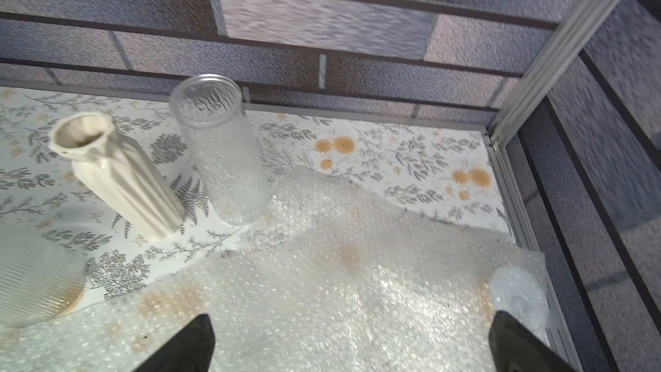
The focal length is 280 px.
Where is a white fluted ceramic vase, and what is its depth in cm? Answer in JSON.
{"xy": [118, 177], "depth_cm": 28.9}
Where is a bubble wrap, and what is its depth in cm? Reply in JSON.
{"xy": [334, 328], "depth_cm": 36.3}
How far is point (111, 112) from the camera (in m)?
0.500
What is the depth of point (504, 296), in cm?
35.5
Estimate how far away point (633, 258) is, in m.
0.362
